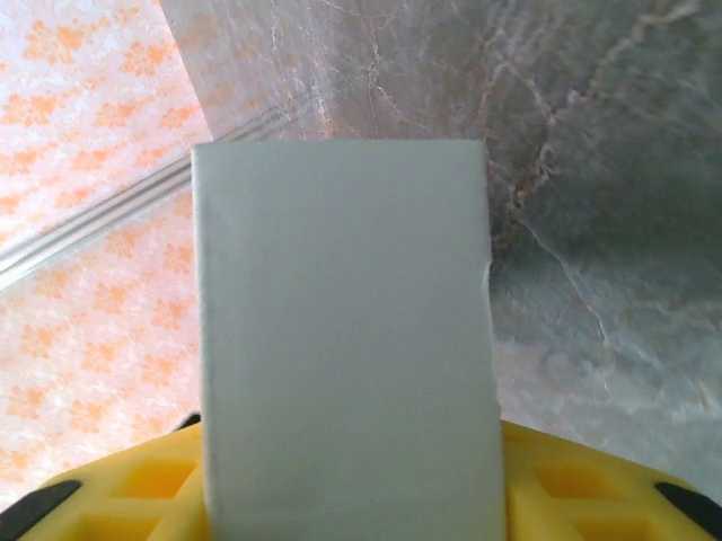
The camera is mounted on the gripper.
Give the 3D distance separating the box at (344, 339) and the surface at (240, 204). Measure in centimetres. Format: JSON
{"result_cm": 2.4}
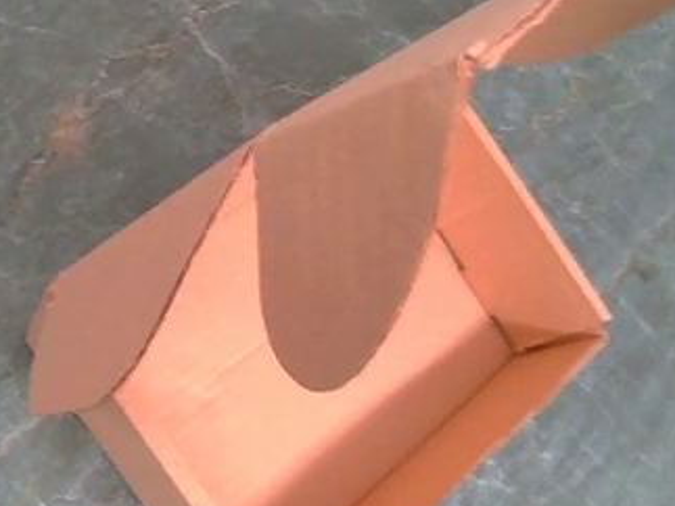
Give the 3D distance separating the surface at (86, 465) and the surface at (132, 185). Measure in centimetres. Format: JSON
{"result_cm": 8.8}
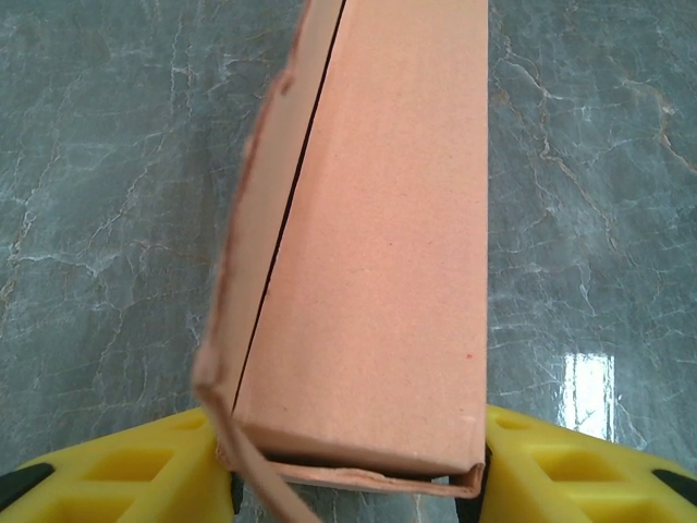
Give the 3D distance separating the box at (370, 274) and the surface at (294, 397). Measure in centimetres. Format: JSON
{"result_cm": 2.4}
